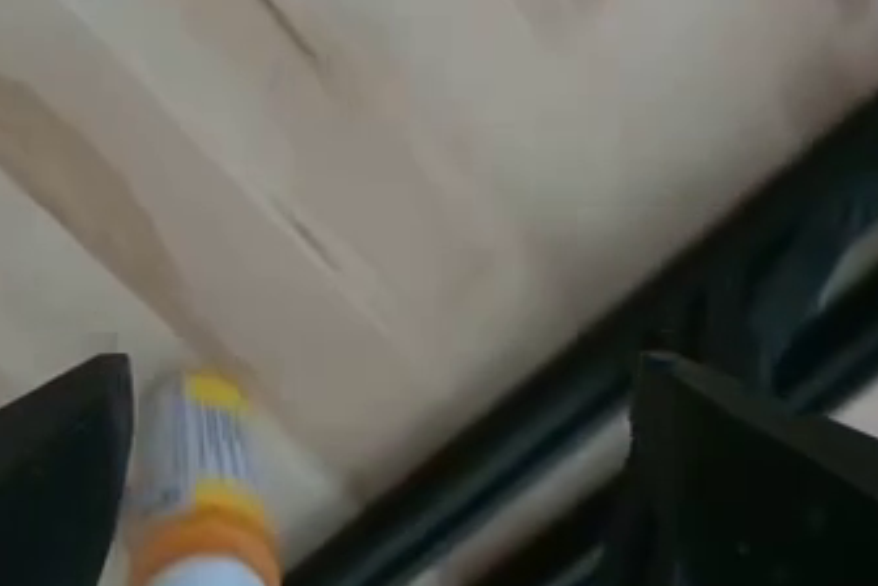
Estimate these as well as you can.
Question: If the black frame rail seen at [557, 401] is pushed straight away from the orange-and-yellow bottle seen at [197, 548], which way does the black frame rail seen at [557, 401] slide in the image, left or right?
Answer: Right.

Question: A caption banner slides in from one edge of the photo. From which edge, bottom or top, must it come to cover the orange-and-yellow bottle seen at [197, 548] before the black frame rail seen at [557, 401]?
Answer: Bottom.

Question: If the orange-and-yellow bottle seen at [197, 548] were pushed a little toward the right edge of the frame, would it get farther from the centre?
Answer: No.

